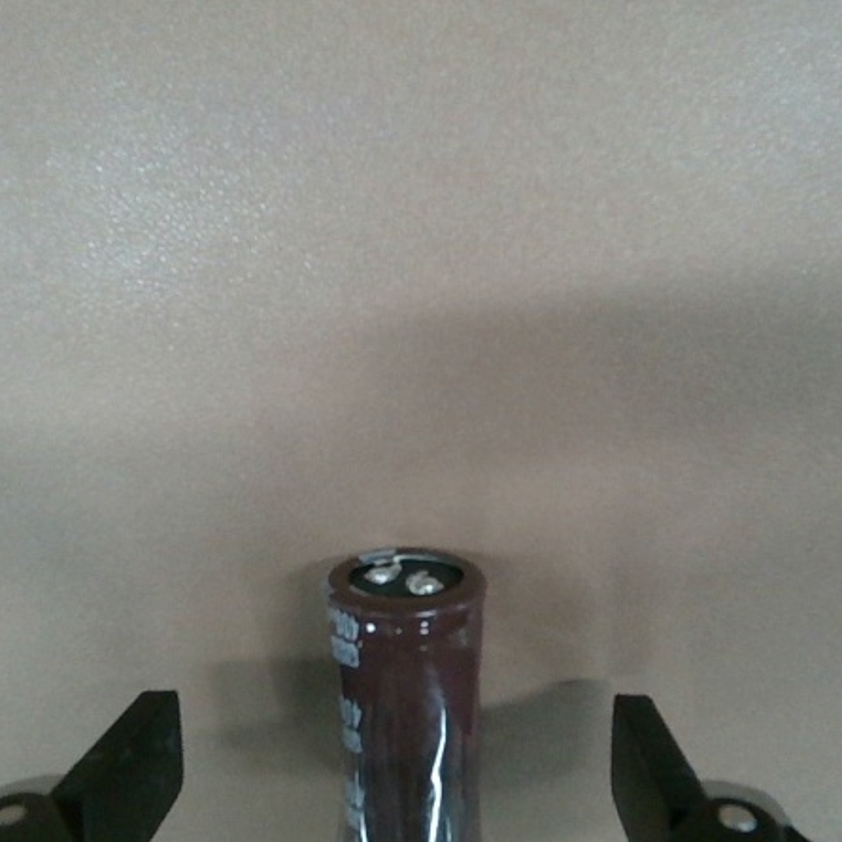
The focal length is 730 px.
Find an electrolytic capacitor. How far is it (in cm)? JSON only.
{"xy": [404, 608], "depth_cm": 12.5}
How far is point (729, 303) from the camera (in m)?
0.135
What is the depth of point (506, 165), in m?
0.131
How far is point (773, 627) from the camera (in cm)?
15.0
